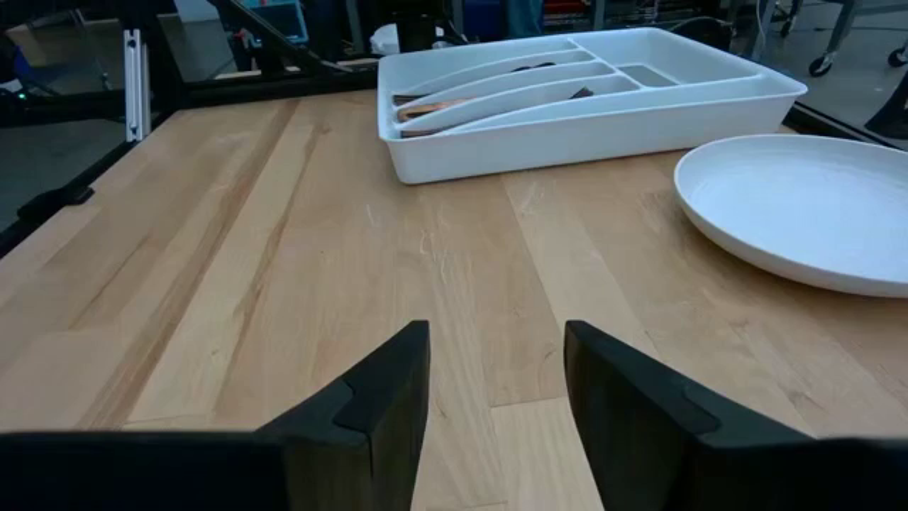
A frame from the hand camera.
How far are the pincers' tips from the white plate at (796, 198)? 34.2 cm.
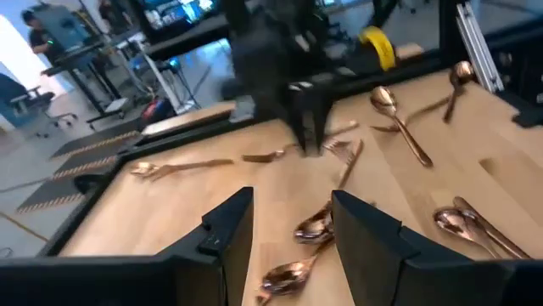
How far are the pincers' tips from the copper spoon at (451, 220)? 23.8 cm.
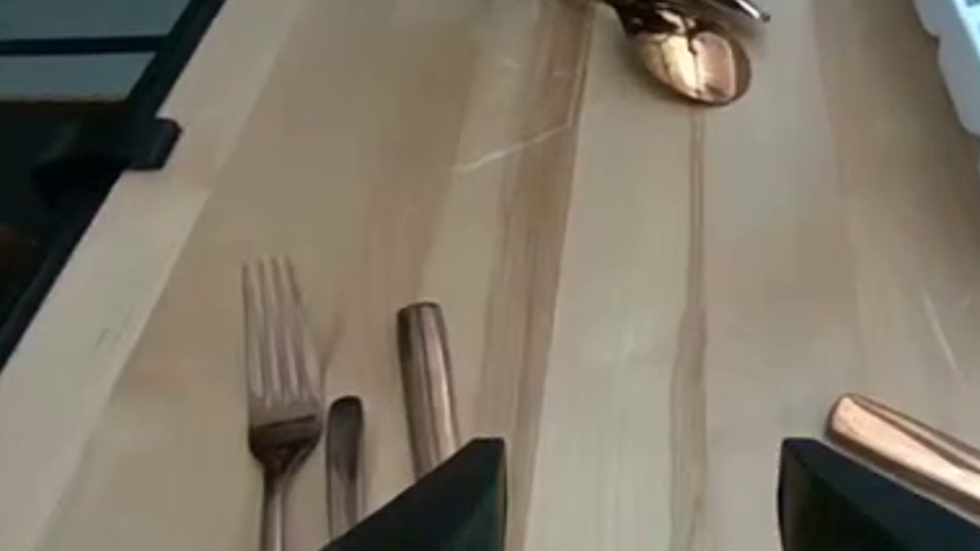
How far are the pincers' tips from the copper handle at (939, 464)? 14.3 cm.
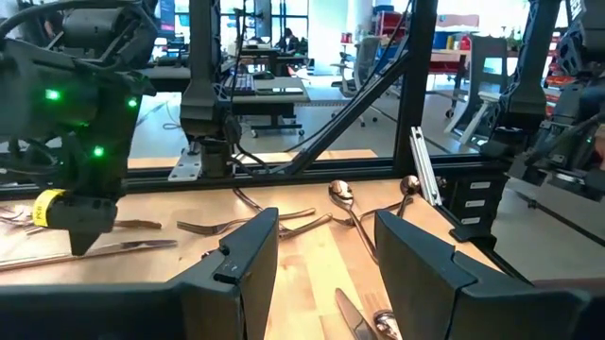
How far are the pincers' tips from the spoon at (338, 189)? 41.4 cm.
